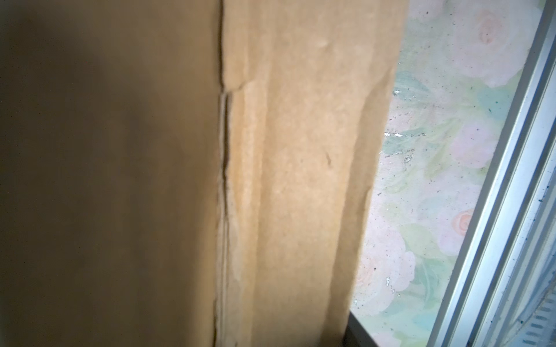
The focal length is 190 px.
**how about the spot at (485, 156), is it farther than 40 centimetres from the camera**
no

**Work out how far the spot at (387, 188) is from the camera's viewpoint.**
22.1 centimetres

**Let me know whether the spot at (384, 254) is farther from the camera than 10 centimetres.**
yes

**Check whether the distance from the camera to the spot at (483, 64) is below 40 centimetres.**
yes

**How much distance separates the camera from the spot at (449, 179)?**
21.7 centimetres

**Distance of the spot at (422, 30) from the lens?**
19.6 centimetres

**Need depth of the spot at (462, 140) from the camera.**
21.1 centimetres

